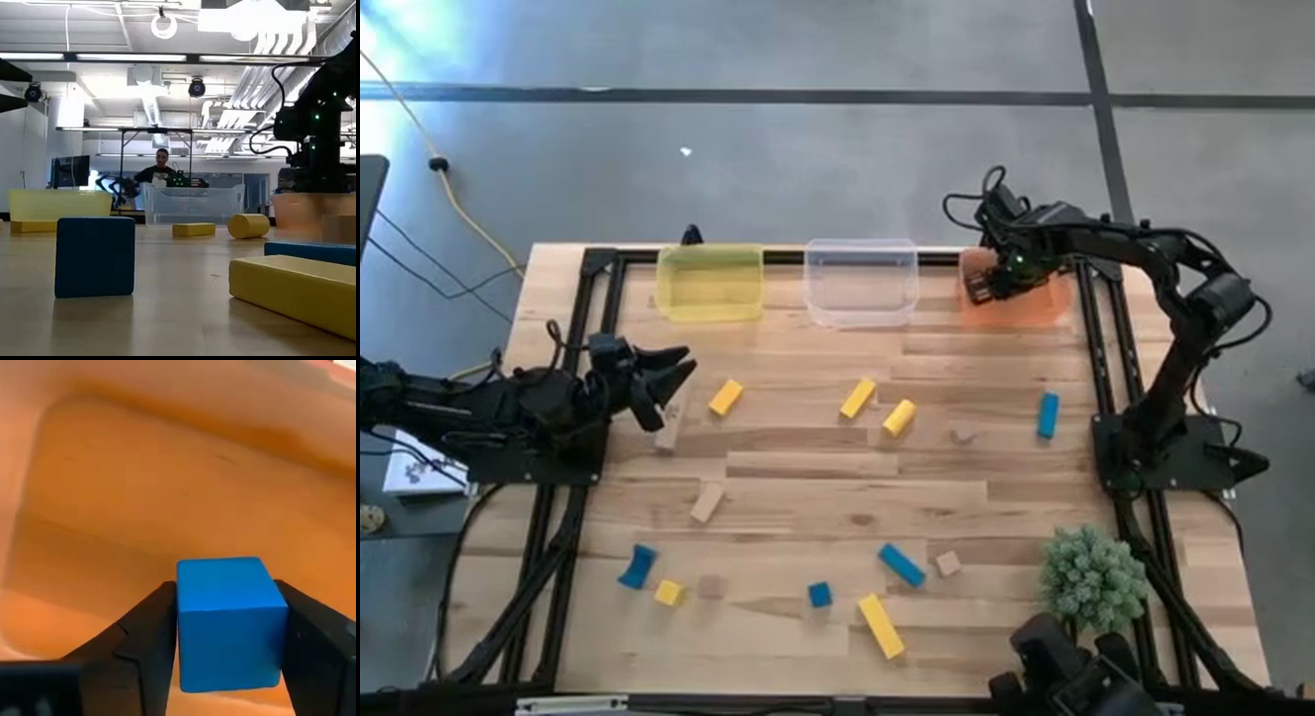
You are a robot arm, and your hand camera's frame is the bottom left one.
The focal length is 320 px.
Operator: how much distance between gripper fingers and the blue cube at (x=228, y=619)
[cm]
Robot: approximately 2.5cm
